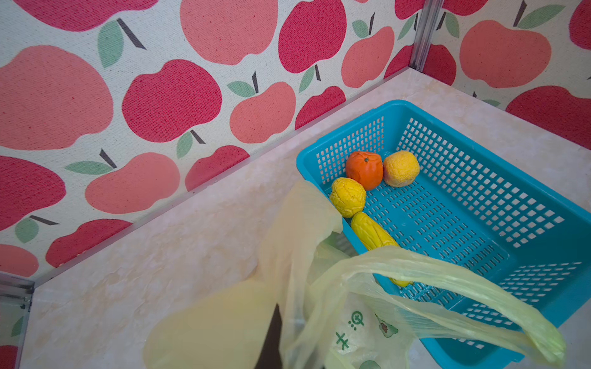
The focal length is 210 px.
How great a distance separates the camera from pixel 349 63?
584 millimetres

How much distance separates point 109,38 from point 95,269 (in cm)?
43.5

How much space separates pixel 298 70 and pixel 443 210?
0.423 m

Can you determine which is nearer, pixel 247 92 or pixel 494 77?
pixel 247 92

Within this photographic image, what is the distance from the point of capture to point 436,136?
39.7 cm

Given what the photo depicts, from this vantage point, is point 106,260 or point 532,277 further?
point 106,260

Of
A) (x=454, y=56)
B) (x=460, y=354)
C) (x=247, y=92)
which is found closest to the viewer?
(x=460, y=354)

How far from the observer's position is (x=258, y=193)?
19.57 inches

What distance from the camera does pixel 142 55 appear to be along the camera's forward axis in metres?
0.350

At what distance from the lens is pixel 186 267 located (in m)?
0.424

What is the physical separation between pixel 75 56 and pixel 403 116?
57.1 centimetres

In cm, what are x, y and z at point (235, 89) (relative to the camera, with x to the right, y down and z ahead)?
(-13.3, -19.9, 46.6)

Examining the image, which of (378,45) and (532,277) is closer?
(532,277)

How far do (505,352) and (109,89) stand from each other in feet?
2.044

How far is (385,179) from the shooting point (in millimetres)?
437

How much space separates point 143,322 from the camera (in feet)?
1.247

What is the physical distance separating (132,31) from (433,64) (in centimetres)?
78.5

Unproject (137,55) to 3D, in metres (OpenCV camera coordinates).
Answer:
(-0.267, -0.203, 0.346)

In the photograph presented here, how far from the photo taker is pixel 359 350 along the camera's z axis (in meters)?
0.288

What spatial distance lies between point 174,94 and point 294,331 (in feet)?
1.522

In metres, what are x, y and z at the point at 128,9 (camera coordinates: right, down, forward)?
(-0.254, -0.248, 0.310)

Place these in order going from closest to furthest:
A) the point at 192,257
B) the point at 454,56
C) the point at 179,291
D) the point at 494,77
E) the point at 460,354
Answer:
the point at 460,354 → the point at 179,291 → the point at 192,257 → the point at 494,77 → the point at 454,56

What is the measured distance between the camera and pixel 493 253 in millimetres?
355
